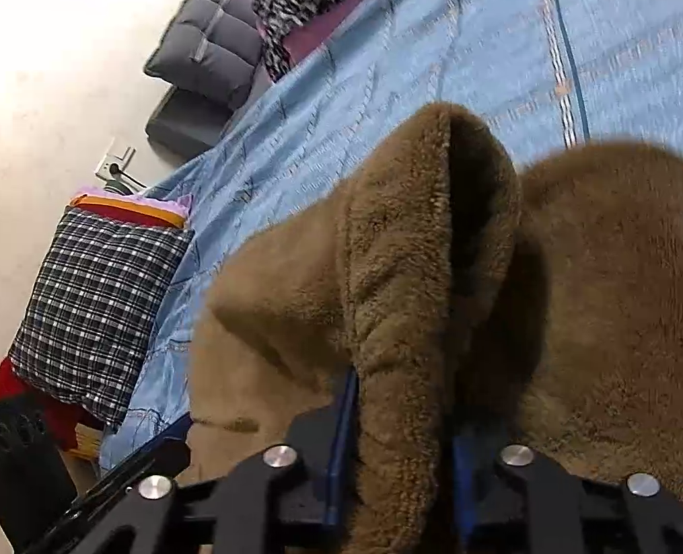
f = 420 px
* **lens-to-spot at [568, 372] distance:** 0.10m
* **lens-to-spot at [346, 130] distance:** 0.48m
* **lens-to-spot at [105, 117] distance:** 1.29m
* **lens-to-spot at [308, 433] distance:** 0.09m
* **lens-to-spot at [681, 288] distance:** 0.08m
